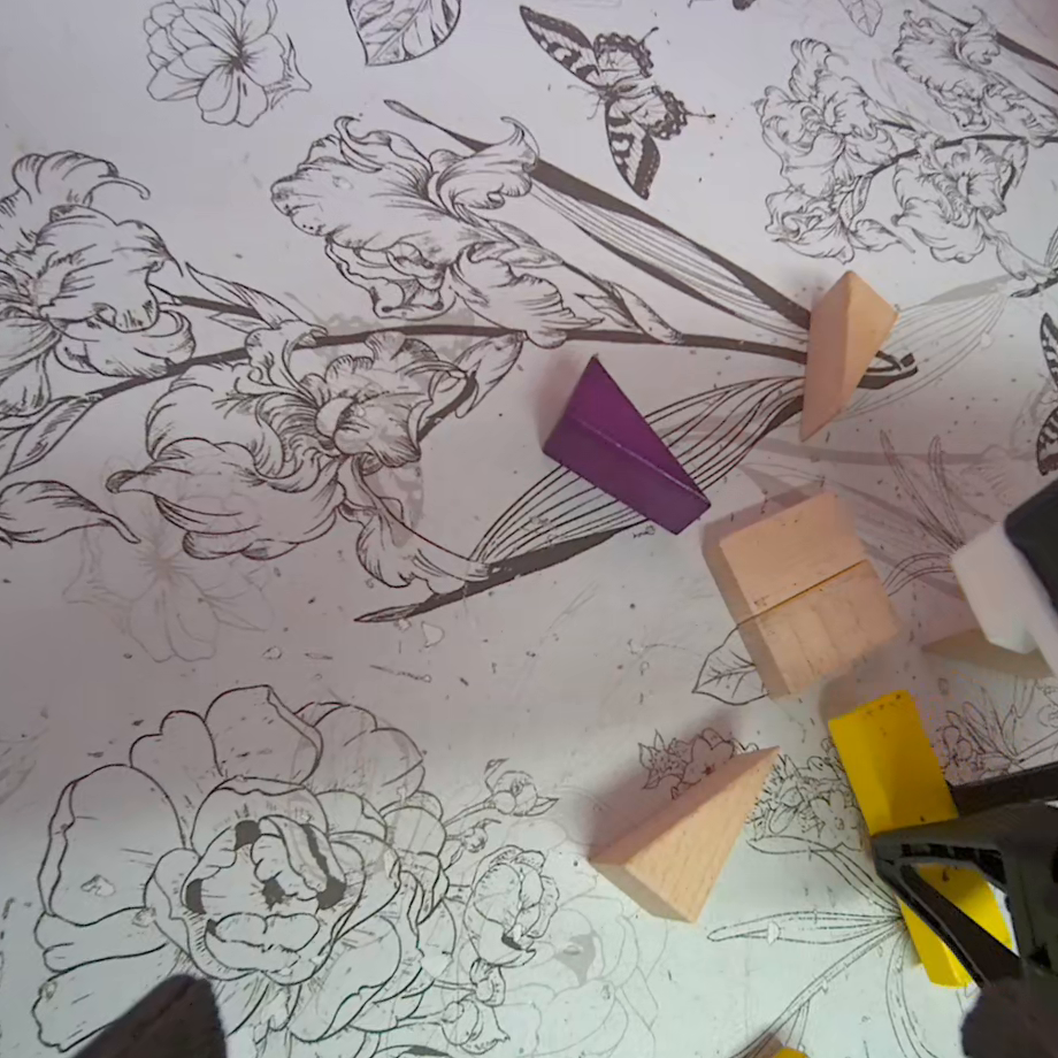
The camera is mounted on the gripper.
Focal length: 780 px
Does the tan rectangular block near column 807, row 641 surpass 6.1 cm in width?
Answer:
No
